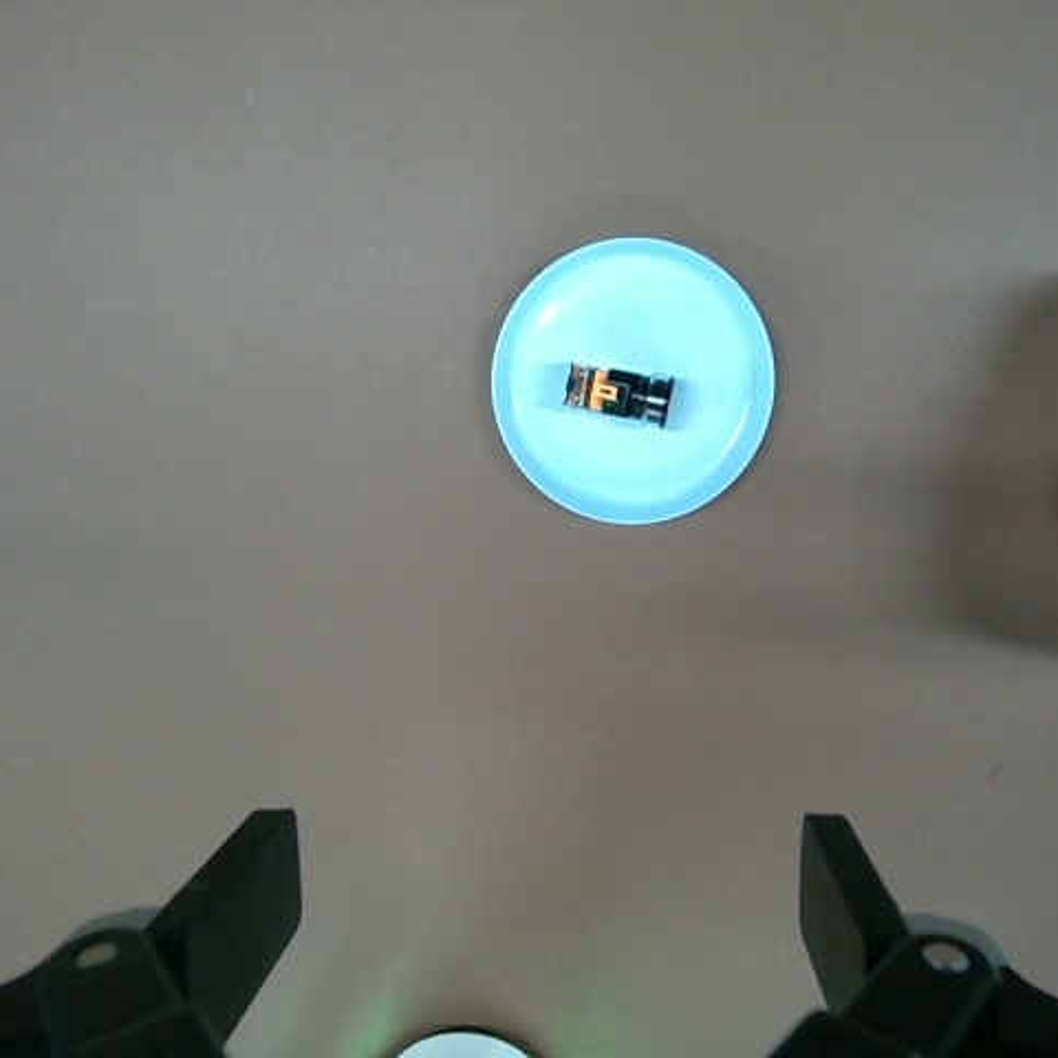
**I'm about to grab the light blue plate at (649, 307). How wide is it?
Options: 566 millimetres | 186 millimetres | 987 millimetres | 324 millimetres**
186 millimetres

